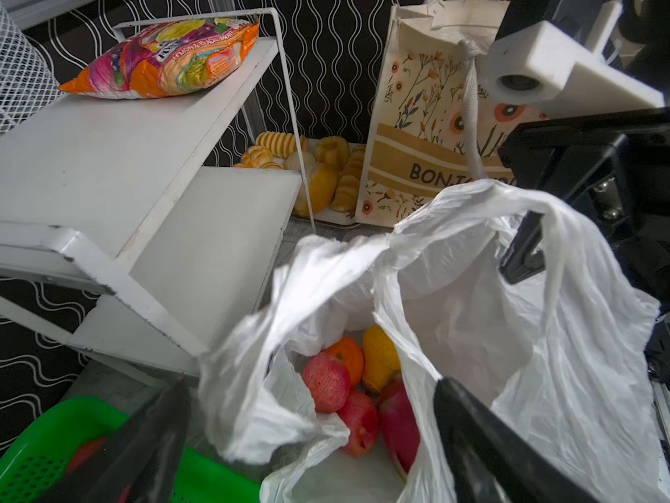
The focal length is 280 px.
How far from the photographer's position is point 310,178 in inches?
22.13

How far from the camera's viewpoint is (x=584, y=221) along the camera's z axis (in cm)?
13.6

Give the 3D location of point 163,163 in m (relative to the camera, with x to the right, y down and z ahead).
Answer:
(-0.112, -0.054, 0.172)

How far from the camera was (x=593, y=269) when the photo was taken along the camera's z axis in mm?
145

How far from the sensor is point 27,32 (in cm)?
30.6

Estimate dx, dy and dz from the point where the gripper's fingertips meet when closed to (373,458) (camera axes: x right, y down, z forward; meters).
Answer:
(0.054, 0.193, 0.272)

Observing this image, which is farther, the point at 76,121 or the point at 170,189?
the point at 76,121

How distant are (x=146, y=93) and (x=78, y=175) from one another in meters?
0.09

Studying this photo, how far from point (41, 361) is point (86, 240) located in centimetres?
47.3

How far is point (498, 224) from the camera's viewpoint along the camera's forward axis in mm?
185

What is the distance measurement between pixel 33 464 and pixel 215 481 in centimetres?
23.6

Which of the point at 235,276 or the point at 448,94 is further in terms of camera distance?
the point at 448,94

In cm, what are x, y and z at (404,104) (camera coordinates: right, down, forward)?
(9.6, -19.4, 39.4)

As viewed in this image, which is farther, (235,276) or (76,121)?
(235,276)

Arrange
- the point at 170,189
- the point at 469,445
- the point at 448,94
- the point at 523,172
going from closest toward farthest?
1. the point at 469,445
2. the point at 170,189
3. the point at 523,172
4. the point at 448,94

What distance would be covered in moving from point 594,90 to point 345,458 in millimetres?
405

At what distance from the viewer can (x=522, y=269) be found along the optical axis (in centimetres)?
18.5

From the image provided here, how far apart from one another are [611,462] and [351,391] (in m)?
0.25

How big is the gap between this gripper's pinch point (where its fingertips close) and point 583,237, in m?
0.14

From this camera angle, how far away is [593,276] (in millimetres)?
146

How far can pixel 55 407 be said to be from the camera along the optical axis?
1.039 ft

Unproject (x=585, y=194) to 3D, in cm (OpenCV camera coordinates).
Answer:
(14.3, -3.1, 17.2)

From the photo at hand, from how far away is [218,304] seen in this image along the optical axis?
0.31 m

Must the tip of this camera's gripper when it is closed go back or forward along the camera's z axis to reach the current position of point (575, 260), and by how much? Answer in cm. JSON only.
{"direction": "forward", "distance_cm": 4.6}

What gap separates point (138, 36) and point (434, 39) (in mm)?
301

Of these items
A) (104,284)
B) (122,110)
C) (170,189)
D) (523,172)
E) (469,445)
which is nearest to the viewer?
(469,445)

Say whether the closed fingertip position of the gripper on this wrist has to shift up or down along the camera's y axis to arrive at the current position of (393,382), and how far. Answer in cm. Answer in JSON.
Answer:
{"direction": "down", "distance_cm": 10.8}
